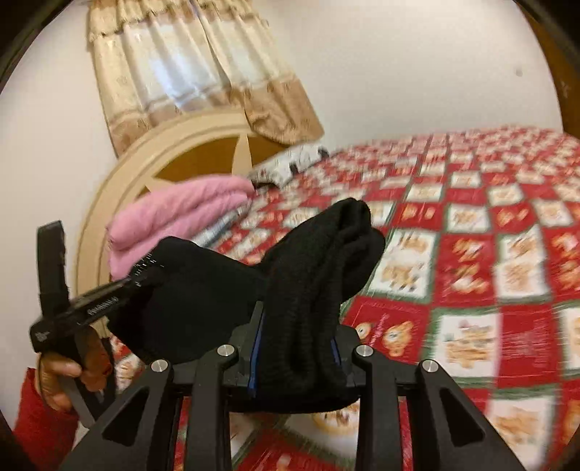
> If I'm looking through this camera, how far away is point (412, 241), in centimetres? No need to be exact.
31 cm
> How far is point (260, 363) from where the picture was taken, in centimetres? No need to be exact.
7 cm
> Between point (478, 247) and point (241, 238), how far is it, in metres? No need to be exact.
0.55 m
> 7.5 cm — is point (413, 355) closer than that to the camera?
no
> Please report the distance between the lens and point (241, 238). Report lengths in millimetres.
603 mm
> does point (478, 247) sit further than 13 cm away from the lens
yes
